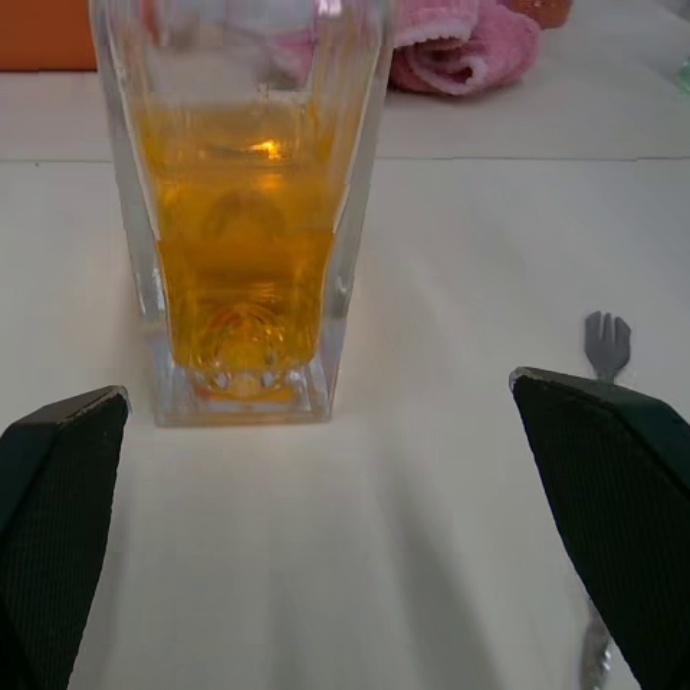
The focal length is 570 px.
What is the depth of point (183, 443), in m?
0.159
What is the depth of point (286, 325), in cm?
16.0
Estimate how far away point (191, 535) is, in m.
0.139
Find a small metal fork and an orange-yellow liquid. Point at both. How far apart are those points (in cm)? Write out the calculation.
Small metal fork: pixel (605, 331), depth ≈ 20.0 cm
Orange-yellow liquid: pixel (245, 186), depth ≈ 13.1 cm
Gap in the image plane ≈ 13.0 cm
Depth gap = 20.0 − 13.1 = 6.9 cm
Distance = √(gap in the image plane² + depth gap²) = √(13.0² + 6.9²) = 14.7 cm
